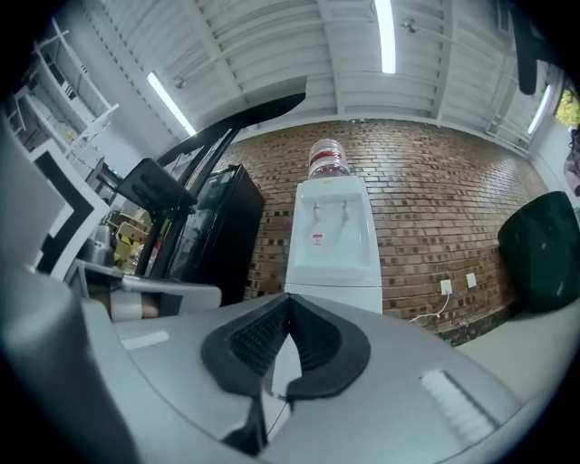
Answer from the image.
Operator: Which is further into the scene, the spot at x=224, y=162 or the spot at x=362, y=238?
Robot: The spot at x=224, y=162.
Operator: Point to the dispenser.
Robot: x=334, y=240
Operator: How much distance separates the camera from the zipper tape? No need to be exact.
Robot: Not in the image.
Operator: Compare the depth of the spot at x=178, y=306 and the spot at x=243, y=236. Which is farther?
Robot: The spot at x=243, y=236.
